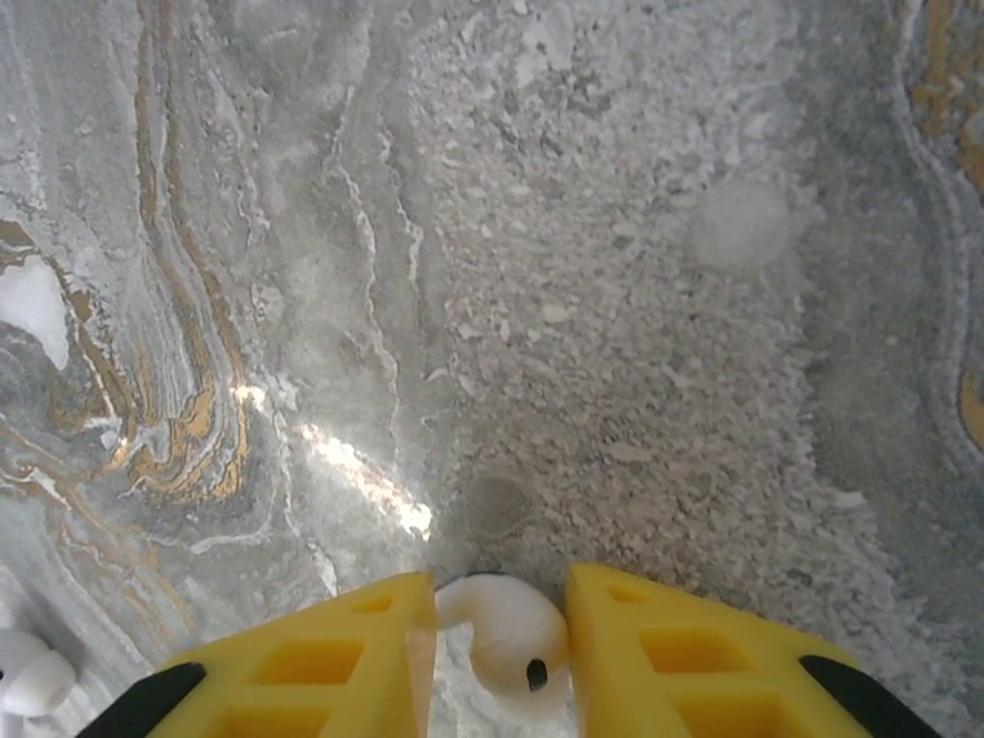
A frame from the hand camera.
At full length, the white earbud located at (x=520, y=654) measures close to 2.4 centimeters.
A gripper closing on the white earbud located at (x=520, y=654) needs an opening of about 1.5 centimeters.
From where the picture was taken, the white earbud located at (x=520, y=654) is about 8.8 centimeters away.
